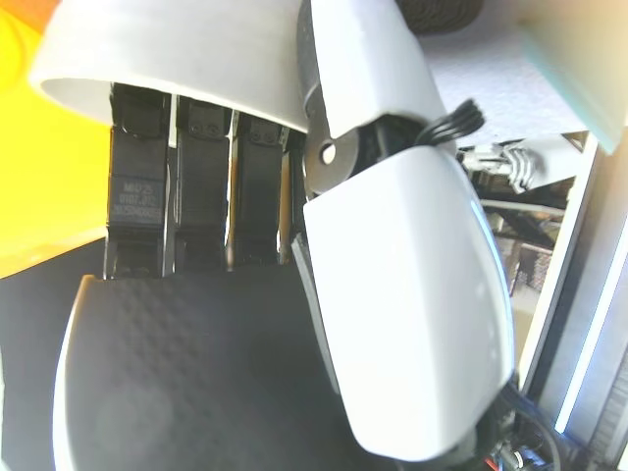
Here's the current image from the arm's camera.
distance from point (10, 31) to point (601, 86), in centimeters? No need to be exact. 28 cm
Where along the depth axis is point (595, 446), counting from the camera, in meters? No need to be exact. 0.36 m
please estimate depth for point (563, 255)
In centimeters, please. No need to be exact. 45 cm
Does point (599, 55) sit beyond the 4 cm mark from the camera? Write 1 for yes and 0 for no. 1
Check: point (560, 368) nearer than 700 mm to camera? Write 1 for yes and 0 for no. 1
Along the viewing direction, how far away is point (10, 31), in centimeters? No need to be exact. 16 cm
